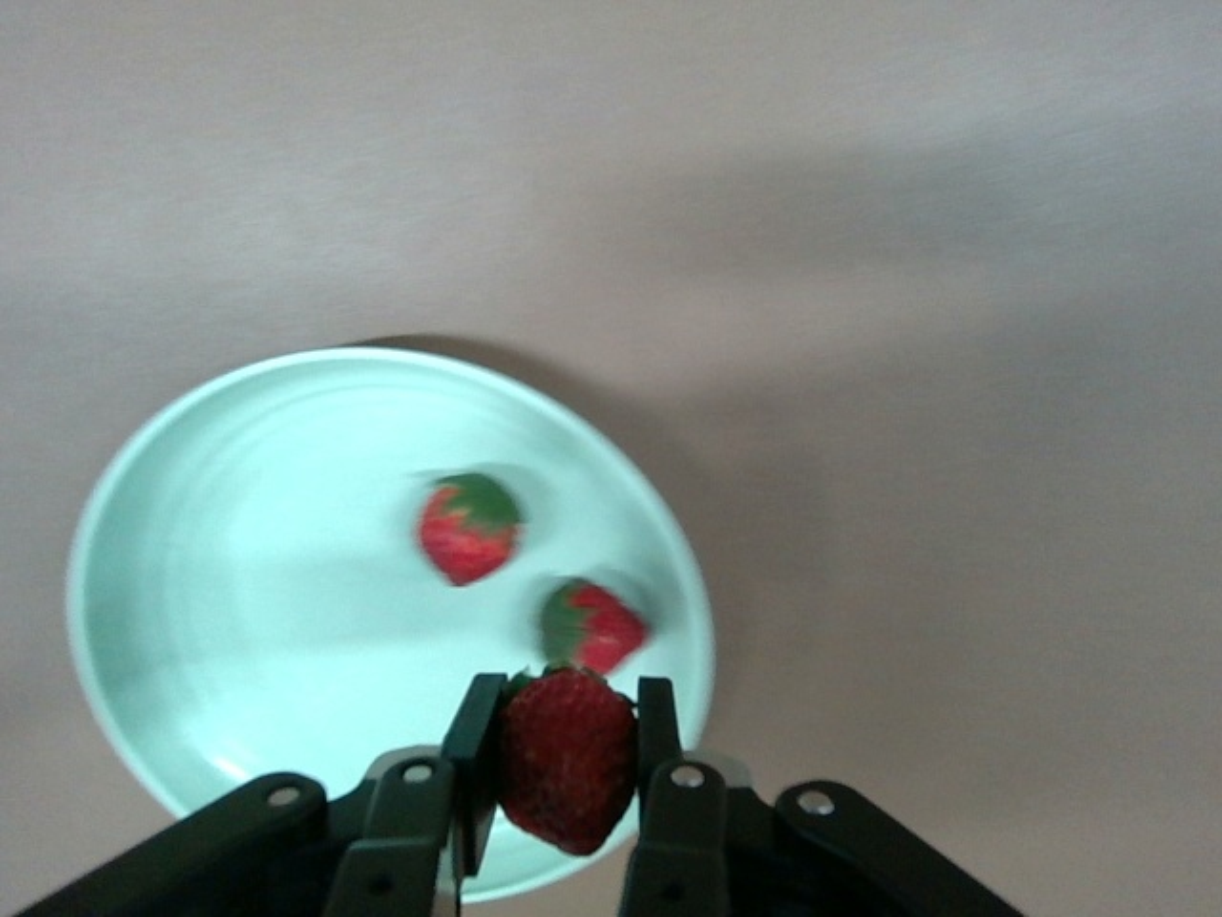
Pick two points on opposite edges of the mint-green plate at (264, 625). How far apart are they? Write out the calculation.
Actual span ~ 18.7 cm
Edges: (69, 612), (675, 522)
Apparent span = sqrt((675 - 69)**2 + (612 - 522)**2) = 613 px
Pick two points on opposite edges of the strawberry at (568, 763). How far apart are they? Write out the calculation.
Actual span ~ 3.3 cm
Edges: (568, 667), (568, 851)
Apparent span = 851 - 667 = 184 px
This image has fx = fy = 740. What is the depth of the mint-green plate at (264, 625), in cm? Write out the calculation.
Depth = focal length * actual span / apparent span = 740 * 18.7 / 613 = 22.6 cm
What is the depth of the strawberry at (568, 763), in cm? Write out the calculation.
Depth = focal length * actual span / apparent span = 740 * 3.3 / 184 = 13.3 cm
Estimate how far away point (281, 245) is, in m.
0.218
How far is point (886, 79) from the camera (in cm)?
20.4
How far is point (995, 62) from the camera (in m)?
0.202
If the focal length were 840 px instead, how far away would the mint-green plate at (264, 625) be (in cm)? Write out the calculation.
Depth = focal length * actual span / apparent span = 840 * 18.7 / 613 = 25.6 cm
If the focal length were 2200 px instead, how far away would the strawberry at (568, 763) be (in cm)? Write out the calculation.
Depth = focal length * actual span / apparent span = 2200 * 3.3 / 184 = 39.5 cm
